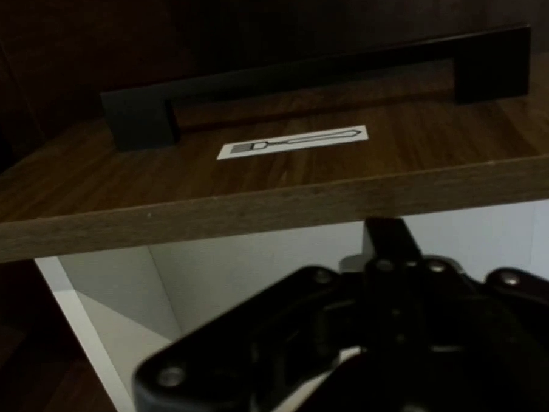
[request] How much extra depth does the surface at (x=18, y=30) have over the surface at (x=512, y=290)? Tell me briefly.
[reply] Something like 225 mm.
[request] What distance separates the surface at (x=36, y=146) from the camera? Tell me briefly.
[reply] About 342 mm from the camera.
[request] Tell me how far into the scene the surface at (x=176, y=15) sits, measured from the camera. Tell me briefly.
[reply] The camera is 661 mm from the surface at (x=176, y=15).
[request] Roughly how far is the surface at (x=37, y=123) from the surface at (x=176, y=15) in the actual scene? Tell me briefly.
[reply] Approximately 385 mm.
[request] Which of the two, the surface at (x=37, y=123) or the surface at (x=451, y=28), is further from the camera? Tell me briefly.
[reply] Looks like the surface at (x=451, y=28).
